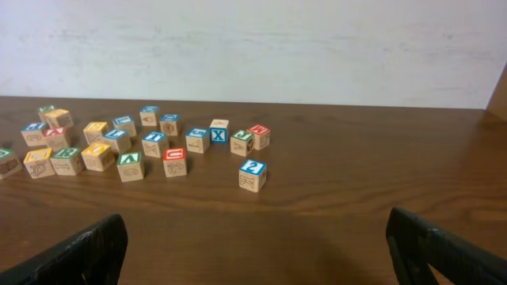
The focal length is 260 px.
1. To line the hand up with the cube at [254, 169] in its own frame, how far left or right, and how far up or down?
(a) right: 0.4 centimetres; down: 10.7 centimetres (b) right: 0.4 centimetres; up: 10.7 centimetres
a
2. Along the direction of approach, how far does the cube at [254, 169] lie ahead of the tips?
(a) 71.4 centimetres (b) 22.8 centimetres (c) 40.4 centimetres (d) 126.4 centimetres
b
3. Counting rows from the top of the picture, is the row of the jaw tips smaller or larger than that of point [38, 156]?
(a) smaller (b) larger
b
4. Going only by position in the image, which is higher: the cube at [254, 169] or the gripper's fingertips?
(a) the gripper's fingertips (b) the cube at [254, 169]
b
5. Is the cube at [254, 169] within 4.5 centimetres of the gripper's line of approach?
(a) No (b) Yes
a
